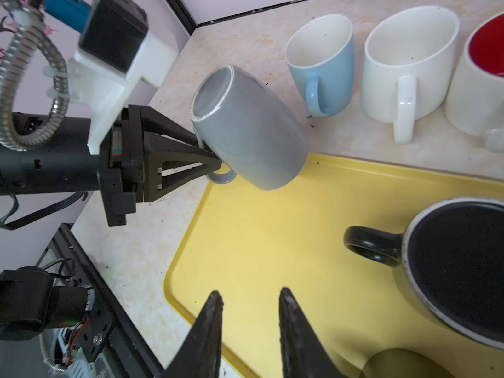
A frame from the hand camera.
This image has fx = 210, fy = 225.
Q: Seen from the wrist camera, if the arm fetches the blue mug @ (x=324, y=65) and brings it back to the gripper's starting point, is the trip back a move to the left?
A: yes
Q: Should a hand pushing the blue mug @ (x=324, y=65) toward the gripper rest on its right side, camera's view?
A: yes
